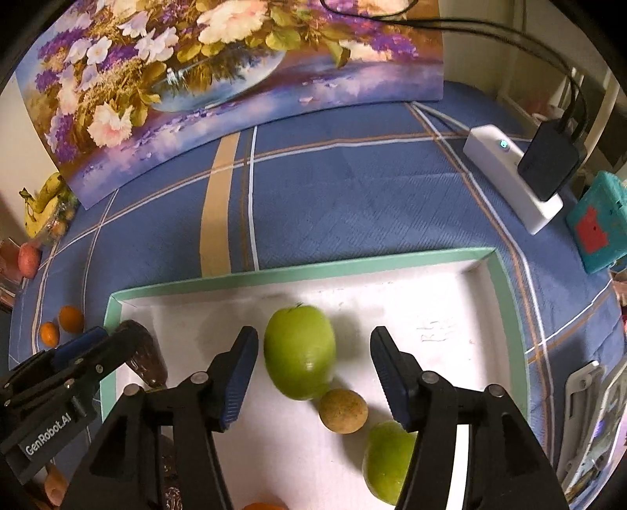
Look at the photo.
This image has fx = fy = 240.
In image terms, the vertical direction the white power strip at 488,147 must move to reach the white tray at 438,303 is down.
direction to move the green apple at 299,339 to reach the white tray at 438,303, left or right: right
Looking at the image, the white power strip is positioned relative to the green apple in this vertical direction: up.
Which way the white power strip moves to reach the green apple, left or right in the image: left.
